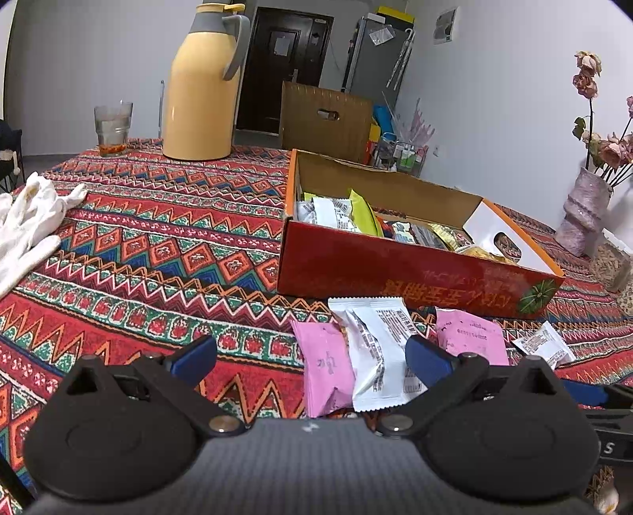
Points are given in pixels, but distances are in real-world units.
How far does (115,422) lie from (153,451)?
0.046 feet

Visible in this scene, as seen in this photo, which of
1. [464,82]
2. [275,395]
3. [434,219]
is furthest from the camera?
[464,82]

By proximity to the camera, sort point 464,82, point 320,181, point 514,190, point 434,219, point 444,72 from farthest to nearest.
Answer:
point 444,72, point 464,82, point 514,190, point 434,219, point 320,181

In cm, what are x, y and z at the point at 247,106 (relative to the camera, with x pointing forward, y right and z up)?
(414.0, -102.9, 250.6)

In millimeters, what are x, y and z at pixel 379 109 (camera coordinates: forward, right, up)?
(2392, 618, 1410)

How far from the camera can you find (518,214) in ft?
2.333

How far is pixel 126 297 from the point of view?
0.201 m

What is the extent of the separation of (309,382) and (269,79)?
483.8cm

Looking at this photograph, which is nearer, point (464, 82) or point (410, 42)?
point (464, 82)

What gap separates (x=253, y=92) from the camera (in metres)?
4.033

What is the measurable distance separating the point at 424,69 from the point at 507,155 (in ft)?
4.814

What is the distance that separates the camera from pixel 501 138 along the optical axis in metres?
1.123

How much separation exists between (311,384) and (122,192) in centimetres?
36.4

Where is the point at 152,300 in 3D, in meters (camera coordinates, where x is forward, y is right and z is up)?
(0.206, -0.125, -0.028)

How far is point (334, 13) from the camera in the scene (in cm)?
328.5

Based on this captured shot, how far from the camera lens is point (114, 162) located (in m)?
0.435

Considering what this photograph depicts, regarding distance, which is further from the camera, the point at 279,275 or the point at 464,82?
the point at 464,82

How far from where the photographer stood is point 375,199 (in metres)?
0.436

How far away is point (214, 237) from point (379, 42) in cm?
304.4

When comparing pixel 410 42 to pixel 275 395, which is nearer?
pixel 275 395

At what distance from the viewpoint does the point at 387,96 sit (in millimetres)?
2618

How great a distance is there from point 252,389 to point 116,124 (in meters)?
0.560

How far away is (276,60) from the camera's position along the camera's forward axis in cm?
376.1
